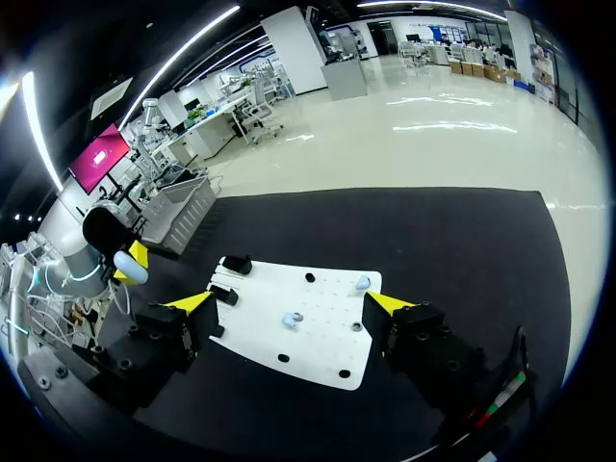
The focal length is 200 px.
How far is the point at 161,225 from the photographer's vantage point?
0.655 meters

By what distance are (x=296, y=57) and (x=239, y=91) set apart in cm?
162.8

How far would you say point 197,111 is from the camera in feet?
11.815

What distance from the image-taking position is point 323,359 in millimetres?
206

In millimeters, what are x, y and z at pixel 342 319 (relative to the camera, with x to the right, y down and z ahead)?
(57, 119, 233)

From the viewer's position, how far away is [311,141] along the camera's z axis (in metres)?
2.427

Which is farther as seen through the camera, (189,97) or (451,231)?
(189,97)

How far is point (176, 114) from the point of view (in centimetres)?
445.3

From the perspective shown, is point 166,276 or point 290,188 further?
point 290,188

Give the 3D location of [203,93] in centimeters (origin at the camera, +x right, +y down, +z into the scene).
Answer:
(-280.2, -395.1, 473.5)

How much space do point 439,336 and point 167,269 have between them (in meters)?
0.561

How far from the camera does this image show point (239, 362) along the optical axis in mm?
240

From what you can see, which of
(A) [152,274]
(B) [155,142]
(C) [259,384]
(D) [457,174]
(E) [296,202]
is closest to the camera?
(C) [259,384]

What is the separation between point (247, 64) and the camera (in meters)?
4.591

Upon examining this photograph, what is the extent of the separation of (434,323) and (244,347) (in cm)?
26.8

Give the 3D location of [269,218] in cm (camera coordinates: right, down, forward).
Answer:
(-5.6, -1.2, 42.4)

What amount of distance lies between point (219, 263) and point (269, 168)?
207.6 cm

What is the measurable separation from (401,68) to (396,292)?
20.567ft

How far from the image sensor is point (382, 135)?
76.94 inches

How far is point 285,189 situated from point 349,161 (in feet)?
2.211

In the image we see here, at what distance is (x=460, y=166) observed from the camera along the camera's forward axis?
1237 millimetres

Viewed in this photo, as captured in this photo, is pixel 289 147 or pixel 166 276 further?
pixel 289 147

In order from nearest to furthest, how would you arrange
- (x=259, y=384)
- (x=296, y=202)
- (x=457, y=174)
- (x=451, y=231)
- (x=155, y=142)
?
(x=259, y=384) → (x=451, y=231) → (x=296, y=202) → (x=457, y=174) → (x=155, y=142)
